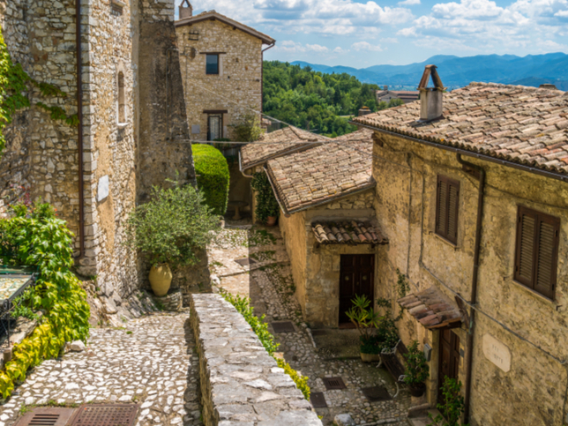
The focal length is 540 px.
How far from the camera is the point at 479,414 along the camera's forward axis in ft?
27.0

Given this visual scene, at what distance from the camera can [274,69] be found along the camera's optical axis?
178 ft

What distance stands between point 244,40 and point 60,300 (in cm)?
2126

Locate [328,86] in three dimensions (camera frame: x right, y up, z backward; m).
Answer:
(4.51, 12.85, -55.35)

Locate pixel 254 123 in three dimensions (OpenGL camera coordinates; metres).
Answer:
(-1.46, 4.43, -26.60)

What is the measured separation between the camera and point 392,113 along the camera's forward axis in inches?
466

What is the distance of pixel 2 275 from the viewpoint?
6.54 m

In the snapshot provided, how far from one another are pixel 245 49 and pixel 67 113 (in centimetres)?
1819

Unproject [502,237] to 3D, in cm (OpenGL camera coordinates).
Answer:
(298, -34, -755)

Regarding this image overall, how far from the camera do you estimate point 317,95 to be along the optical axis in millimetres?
49741

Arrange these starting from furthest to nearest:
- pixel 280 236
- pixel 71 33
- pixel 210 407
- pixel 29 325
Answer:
1. pixel 280 236
2. pixel 71 33
3. pixel 29 325
4. pixel 210 407

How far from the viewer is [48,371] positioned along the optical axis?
6069 mm

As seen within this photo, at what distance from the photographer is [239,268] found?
1645 cm

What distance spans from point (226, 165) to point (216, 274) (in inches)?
277

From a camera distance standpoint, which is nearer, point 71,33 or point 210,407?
point 210,407

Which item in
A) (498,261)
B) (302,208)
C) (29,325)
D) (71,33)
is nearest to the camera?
(29,325)

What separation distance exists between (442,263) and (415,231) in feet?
3.97

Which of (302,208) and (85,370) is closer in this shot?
(85,370)

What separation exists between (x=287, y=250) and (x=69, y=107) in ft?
32.1

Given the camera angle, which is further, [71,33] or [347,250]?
[347,250]

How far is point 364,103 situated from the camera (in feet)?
170

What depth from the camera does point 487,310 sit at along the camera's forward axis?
7961mm

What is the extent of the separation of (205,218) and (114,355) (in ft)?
19.6
